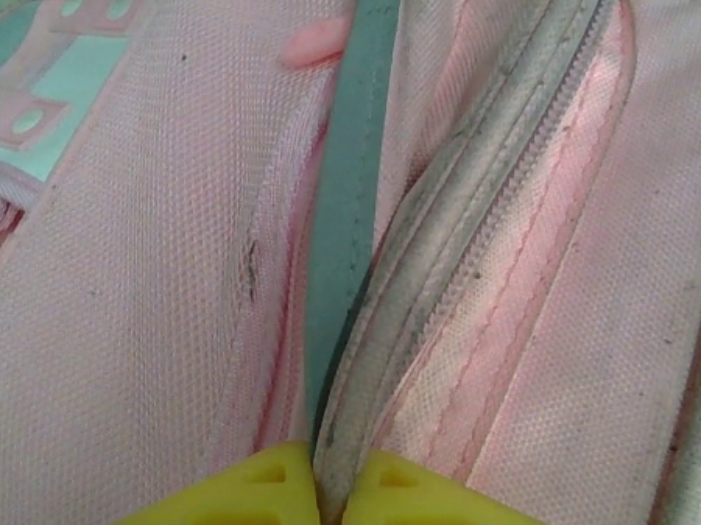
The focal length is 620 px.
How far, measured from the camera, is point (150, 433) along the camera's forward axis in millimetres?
125

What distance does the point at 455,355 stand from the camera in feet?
0.33

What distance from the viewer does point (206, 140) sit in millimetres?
149

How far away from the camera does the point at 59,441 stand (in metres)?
0.13

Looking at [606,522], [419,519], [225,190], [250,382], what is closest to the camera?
[419,519]

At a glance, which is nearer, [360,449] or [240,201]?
[360,449]

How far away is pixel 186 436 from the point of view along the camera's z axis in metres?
0.12

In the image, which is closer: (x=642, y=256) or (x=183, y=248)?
(x=642, y=256)

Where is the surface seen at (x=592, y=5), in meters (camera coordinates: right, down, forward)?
(0.041, -0.043, 0.104)

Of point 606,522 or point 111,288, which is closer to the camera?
point 606,522

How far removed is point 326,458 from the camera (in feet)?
0.27

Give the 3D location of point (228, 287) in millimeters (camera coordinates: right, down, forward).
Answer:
(-26, 5, 129)

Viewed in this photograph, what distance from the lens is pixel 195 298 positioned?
132mm

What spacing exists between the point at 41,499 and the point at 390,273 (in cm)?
9.3

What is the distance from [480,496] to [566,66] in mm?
68

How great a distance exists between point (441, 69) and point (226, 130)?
0.06 meters

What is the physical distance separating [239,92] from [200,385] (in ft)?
0.24

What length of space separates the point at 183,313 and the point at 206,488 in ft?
0.20

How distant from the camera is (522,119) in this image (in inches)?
3.83

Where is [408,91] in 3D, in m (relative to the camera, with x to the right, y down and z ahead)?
(0.011, -0.031, 0.112)

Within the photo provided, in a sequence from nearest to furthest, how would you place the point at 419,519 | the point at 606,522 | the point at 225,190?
the point at 419,519
the point at 606,522
the point at 225,190

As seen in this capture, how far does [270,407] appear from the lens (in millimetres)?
115
